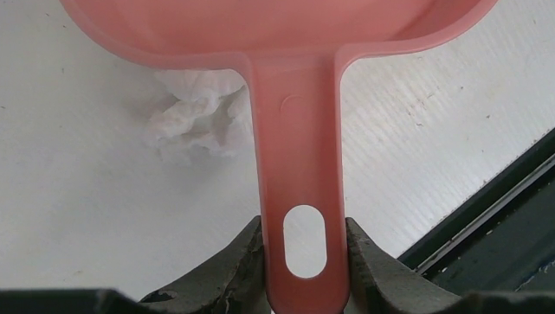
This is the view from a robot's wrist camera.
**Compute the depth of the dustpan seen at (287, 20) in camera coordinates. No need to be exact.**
The dustpan seen at (287, 20) sits about 0.12 m away.

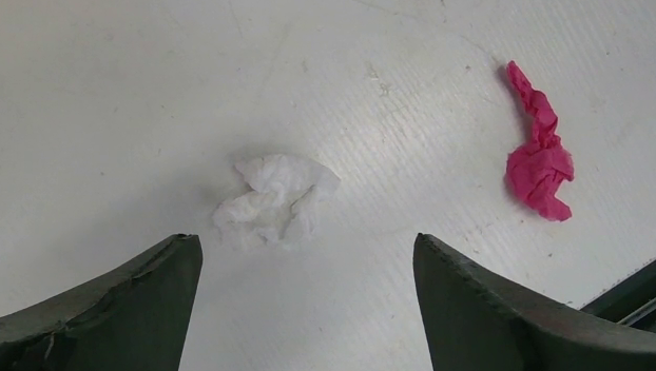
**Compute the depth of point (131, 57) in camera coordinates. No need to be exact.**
Point (131, 57) sits about 0.28 m away.

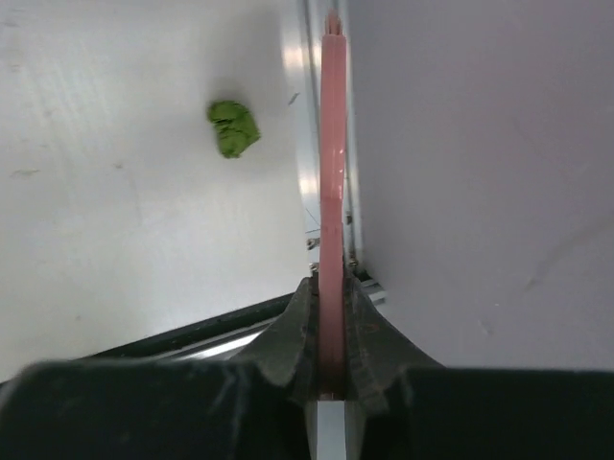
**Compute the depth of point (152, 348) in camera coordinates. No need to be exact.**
Point (152, 348) sits about 0.40 m away.

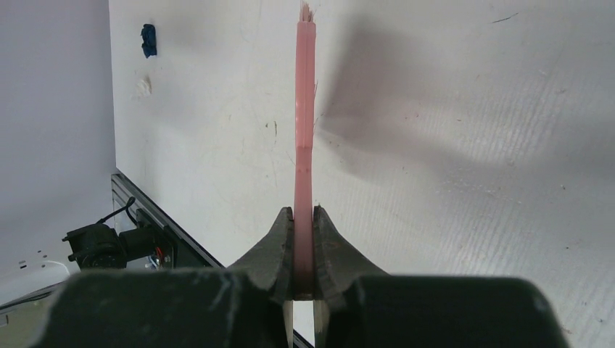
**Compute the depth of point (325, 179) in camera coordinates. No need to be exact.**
Point (325, 179) sits about 0.31 m away.

